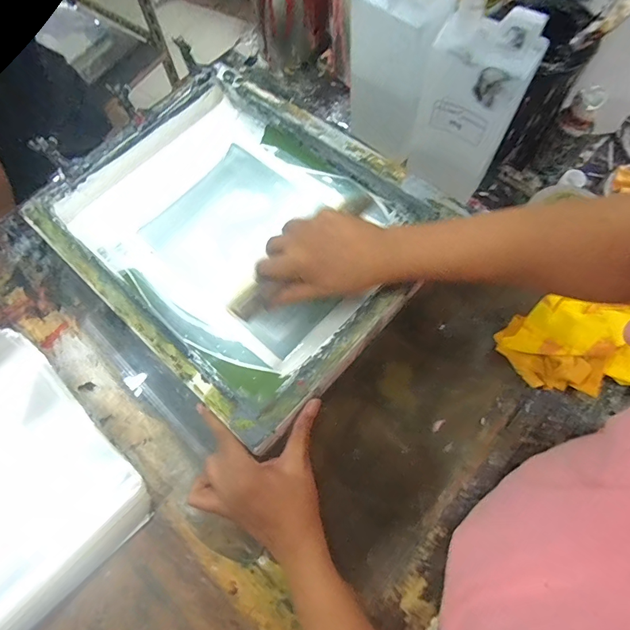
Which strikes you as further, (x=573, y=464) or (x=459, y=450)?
(x=459, y=450)

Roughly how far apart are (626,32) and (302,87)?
40.5 centimetres

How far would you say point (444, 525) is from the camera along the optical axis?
0.408 metres

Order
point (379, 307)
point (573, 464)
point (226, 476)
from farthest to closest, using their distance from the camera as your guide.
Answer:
1. point (379, 307)
2. point (226, 476)
3. point (573, 464)

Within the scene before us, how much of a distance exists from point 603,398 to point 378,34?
463 millimetres

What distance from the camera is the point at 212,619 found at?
38.6 centimetres

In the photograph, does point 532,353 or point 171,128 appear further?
point 171,128

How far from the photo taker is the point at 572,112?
0.456m

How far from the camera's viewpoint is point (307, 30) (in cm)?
60.0

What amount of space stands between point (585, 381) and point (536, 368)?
4.8 cm

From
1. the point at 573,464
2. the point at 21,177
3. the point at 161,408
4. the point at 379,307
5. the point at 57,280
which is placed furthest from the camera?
the point at 21,177

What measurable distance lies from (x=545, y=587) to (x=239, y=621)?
11.19 inches

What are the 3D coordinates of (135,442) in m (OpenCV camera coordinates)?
(-0.204, 0.144, 0.456)

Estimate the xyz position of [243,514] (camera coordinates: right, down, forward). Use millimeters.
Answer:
(-66, 185, 373)

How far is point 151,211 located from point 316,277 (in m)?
0.292

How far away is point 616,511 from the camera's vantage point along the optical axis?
0.749 feet

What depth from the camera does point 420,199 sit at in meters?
0.474

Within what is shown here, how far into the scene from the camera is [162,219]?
1.797 ft

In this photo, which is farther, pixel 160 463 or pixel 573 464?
pixel 160 463

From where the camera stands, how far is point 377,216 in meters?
0.513

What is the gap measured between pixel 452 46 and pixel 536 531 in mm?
411

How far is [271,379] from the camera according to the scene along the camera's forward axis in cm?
43.9

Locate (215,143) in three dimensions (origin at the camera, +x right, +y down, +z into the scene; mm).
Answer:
(-143, -246, 578)
